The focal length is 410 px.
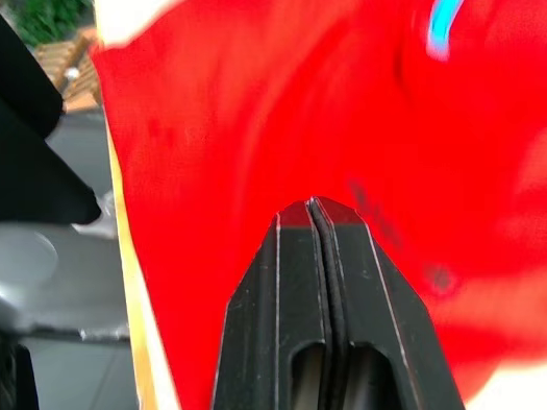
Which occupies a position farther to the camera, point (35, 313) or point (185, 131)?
point (35, 313)

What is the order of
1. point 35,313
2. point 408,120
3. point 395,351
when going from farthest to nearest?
point 35,313 → point 408,120 → point 395,351

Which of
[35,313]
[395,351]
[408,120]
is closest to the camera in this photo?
[395,351]

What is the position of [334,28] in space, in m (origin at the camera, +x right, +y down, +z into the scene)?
(0.030, -0.087, 0.197)

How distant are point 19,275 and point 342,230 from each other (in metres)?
0.343

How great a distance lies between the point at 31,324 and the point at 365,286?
35.2 cm

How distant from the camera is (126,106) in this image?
19.9cm

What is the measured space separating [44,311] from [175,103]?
239 millimetres

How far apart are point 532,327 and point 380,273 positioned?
86 millimetres

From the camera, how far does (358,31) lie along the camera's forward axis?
0.638 ft

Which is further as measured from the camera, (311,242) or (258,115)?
(258,115)

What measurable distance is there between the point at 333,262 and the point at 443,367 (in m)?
0.022

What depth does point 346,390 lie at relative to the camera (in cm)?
6.1

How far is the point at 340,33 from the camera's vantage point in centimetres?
19.6

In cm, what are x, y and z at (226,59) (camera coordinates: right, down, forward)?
(-2.4, -7.4, 20.5)

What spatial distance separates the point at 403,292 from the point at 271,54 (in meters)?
0.163

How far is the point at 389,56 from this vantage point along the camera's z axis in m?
0.186

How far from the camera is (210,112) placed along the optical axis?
192 mm

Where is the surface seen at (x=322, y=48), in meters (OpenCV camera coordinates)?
(0.024, -0.076, 0.193)

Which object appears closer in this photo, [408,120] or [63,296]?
[408,120]

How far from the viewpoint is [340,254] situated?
2.67 inches

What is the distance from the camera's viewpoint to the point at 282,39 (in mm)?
203

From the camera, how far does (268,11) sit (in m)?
0.214
